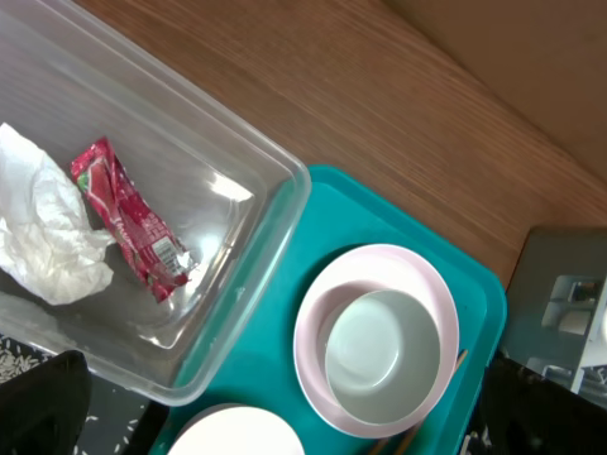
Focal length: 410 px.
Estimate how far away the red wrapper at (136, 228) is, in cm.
31.9
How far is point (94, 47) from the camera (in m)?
0.271
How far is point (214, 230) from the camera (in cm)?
37.1
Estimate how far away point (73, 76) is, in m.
0.338
